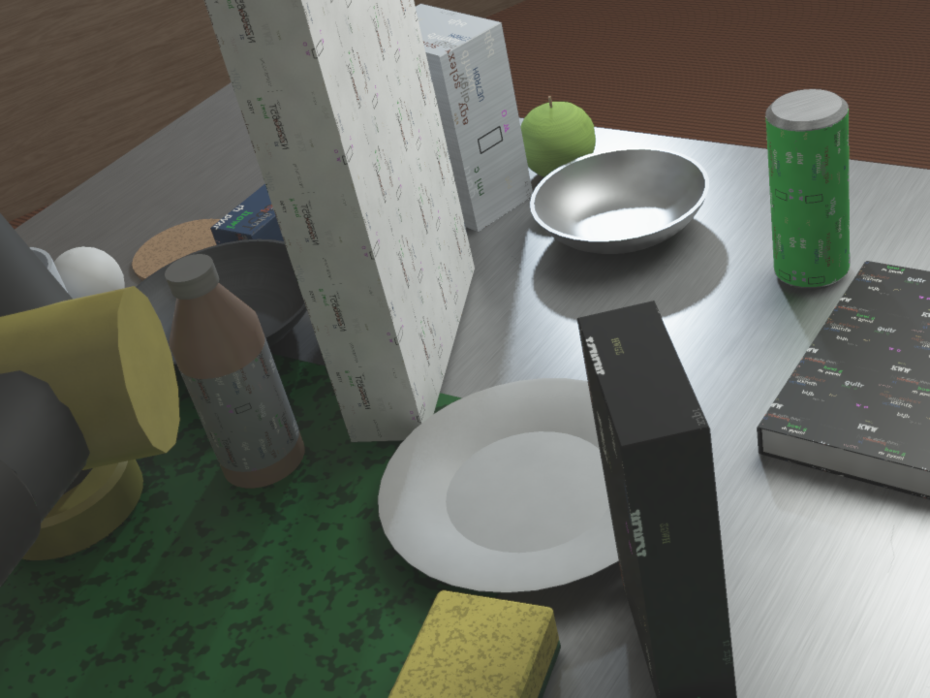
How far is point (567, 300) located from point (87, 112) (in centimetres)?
262.0

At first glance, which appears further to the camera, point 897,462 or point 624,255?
point 624,255

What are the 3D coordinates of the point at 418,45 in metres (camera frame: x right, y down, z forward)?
(-0.032, -0.211, 0.850)

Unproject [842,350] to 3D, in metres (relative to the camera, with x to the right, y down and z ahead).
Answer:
(0.240, 0.001, 0.778)

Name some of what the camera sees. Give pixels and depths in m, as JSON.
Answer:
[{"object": "plate", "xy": [503, 490], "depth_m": 0.760}, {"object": "box", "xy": [661, 500], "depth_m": 0.522}]

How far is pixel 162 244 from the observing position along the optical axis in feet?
3.626

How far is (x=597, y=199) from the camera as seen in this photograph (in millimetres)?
1014

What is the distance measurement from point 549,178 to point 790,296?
9.20 inches

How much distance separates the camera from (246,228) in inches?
40.40

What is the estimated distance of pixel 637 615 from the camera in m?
0.623

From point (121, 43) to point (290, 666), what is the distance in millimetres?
2816

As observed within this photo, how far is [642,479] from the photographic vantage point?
514mm

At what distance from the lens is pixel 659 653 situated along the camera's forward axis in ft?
1.904

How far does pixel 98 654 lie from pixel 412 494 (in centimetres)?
20.8

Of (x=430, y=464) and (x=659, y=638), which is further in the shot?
(x=430, y=464)

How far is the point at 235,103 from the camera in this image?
1.339 meters

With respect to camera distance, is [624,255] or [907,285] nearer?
[907,285]

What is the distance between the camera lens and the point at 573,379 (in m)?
0.814
